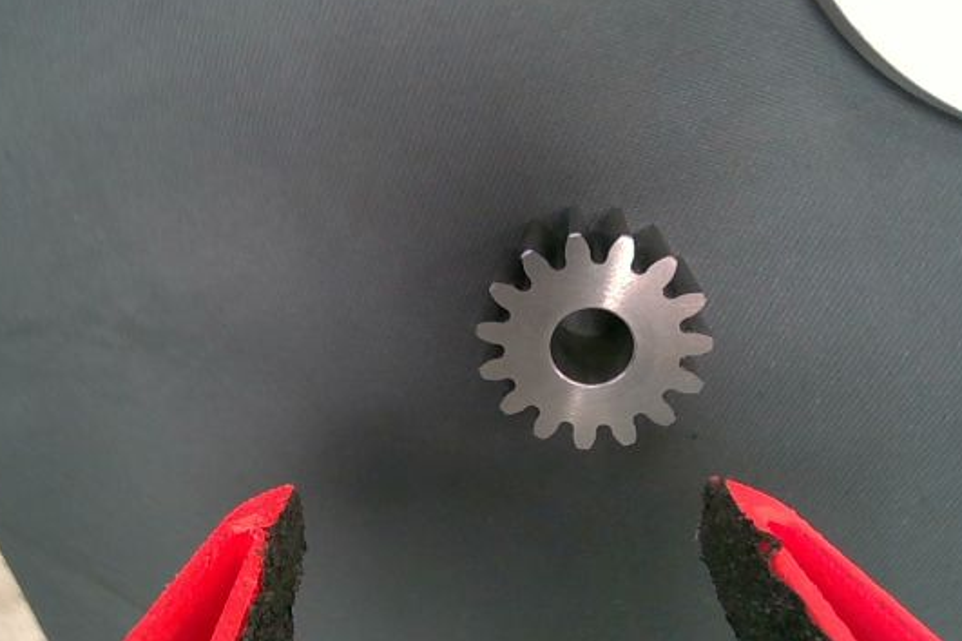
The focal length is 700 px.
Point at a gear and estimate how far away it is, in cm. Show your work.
Pixel: (607, 288)
Opposite edges: (500, 347), (686, 331)
Span in the image = sqrt((686 - 500)^2 + (347 - 331)^2) = 187 px
Actual span: about 3.2 cm
Distance = focal length * actual span / span in the image = 700 * 3.2 / 187 = 12.0 cm
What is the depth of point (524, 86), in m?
0.132
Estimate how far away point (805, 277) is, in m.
0.138
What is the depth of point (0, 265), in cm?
16.7
